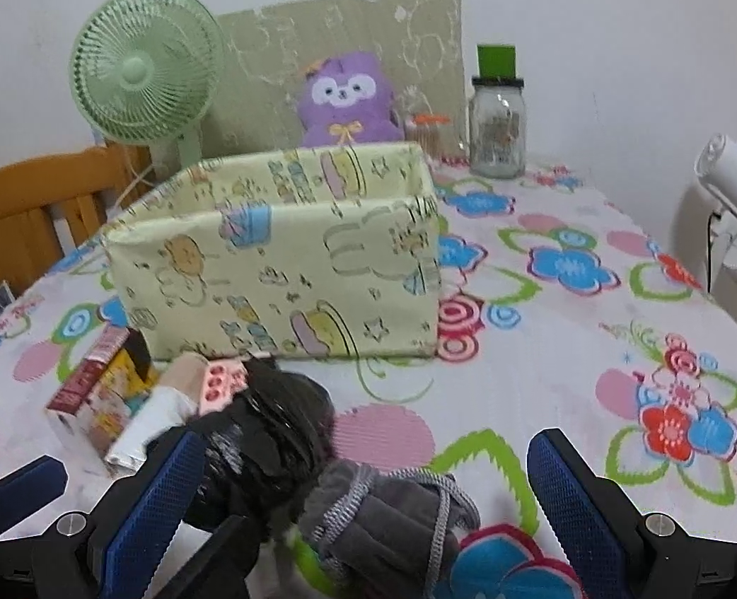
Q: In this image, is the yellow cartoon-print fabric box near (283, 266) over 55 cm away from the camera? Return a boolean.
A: false
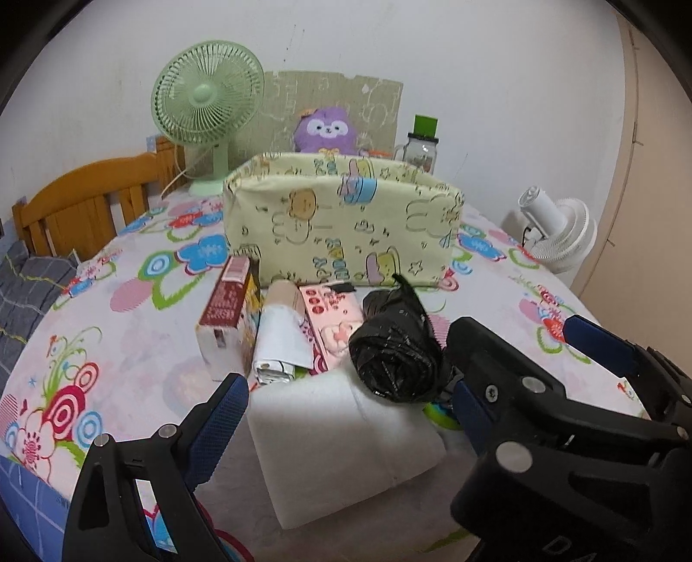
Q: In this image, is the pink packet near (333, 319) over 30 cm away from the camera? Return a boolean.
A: false
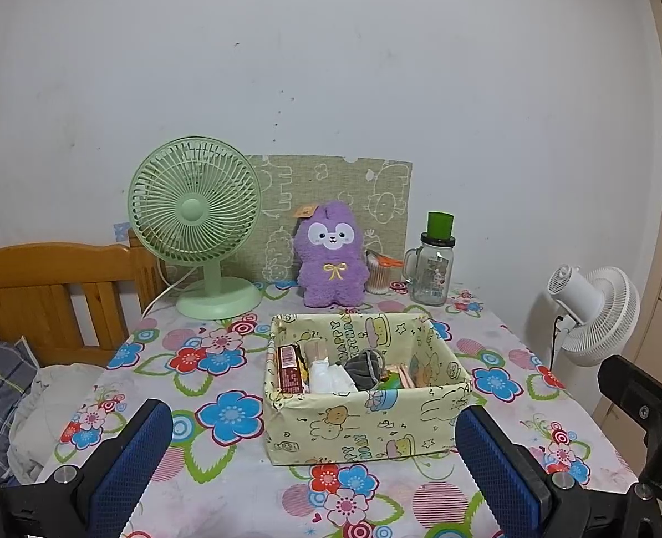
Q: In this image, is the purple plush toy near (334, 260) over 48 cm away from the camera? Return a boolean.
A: true
